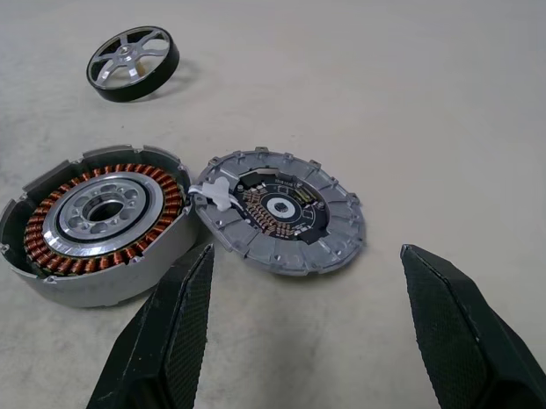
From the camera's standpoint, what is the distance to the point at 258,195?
6.57 inches

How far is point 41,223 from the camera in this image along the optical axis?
0.156m

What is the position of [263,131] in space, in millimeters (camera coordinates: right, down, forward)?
(-7, -49, 235)

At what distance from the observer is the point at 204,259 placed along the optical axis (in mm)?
95

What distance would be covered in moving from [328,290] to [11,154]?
8.89 inches

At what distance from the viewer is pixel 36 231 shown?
0.152 meters

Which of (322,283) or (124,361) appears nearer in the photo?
(124,361)

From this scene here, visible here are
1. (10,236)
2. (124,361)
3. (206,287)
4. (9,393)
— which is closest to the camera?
(124,361)

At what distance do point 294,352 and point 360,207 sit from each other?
8.5 centimetres

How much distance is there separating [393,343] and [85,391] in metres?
0.112

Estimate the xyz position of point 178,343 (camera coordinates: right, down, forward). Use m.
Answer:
(-0.019, 0.028, 0.069)

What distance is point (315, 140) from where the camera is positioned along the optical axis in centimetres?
22.4

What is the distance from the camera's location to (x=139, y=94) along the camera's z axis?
26.9 centimetres

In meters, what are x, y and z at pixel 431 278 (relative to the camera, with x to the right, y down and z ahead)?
(0.040, 0.019, 0.087)

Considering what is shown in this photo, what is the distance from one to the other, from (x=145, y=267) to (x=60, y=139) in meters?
0.158

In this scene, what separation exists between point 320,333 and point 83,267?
0.098m

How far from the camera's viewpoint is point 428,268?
8.9 centimetres

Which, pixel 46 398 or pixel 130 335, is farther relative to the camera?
pixel 46 398

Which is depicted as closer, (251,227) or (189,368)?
(189,368)

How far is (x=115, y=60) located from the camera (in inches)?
11.10

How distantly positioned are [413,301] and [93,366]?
4.48 inches

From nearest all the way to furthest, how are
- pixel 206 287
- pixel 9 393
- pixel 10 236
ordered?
1. pixel 206 287
2. pixel 9 393
3. pixel 10 236

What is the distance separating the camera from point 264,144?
224mm
